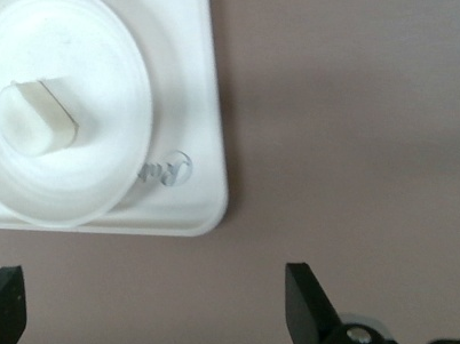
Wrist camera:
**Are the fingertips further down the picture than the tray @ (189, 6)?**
Yes.

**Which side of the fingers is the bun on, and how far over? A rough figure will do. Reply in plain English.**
Around 4 inches to the left.

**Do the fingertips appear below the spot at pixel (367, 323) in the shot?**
No.

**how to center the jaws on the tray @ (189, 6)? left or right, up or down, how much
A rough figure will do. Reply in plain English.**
Just 1 inch to the right and 5 inches up.

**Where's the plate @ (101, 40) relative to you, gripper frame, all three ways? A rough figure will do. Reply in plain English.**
Shift 2 inches to the left, 4 inches up and 8 inches forward.

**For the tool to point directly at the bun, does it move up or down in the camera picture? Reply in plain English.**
Move up in the image.

